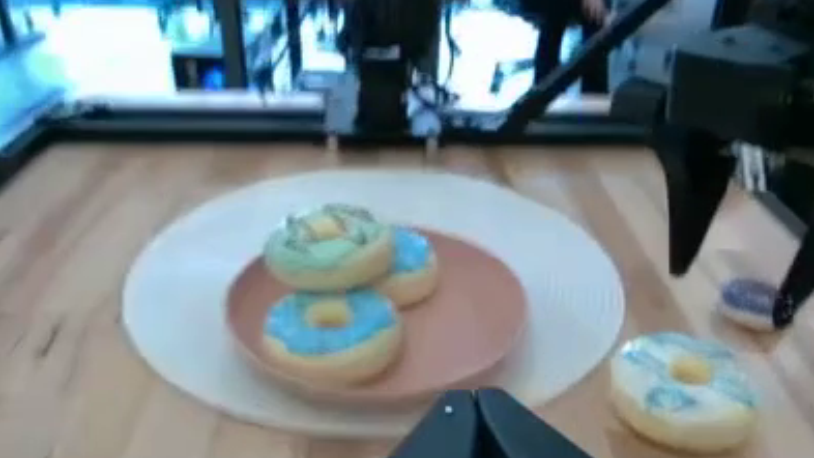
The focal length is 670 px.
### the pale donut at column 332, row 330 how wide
0.079 m

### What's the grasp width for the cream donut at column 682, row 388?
0.076 m

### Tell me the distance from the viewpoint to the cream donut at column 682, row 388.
0.365 m

